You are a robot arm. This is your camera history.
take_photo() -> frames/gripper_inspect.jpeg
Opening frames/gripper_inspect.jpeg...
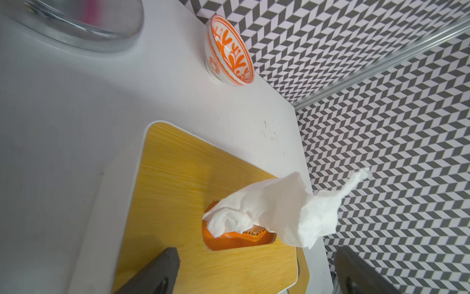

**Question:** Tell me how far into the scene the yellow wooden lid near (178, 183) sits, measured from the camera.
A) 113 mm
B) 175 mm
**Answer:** A

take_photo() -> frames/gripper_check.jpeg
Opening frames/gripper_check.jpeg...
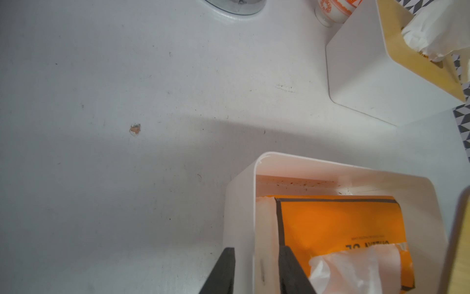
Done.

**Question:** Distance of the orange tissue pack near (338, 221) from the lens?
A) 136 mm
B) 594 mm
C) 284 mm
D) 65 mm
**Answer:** A

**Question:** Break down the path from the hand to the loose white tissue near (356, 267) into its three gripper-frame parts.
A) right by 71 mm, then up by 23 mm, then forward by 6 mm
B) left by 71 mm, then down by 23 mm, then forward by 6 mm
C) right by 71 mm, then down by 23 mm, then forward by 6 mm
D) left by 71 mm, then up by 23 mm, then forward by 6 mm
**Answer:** C

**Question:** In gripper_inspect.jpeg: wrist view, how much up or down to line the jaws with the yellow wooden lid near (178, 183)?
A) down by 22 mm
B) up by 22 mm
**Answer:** B

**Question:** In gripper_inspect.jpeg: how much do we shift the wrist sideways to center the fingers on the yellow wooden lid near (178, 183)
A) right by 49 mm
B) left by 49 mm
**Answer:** B

